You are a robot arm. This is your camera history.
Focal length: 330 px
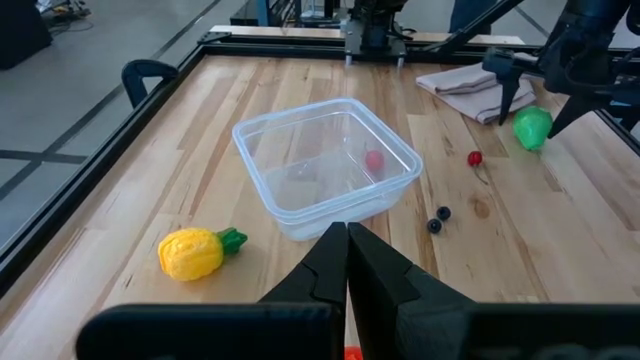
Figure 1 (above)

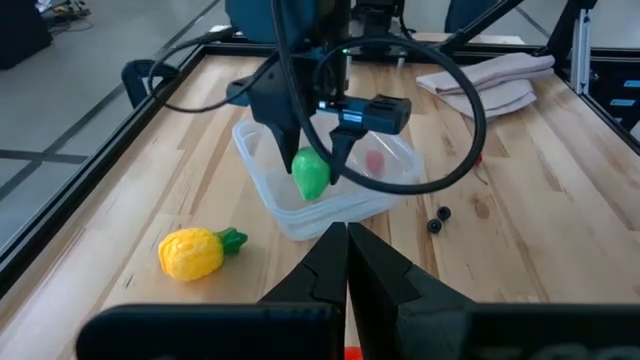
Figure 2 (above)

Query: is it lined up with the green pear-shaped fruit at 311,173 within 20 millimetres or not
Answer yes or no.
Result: no
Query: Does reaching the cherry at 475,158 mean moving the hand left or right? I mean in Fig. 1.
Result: right
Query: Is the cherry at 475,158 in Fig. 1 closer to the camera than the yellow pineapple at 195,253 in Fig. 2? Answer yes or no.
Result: no
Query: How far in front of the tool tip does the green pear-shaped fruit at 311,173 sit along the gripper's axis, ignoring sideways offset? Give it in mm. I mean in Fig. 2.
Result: 207 millimetres
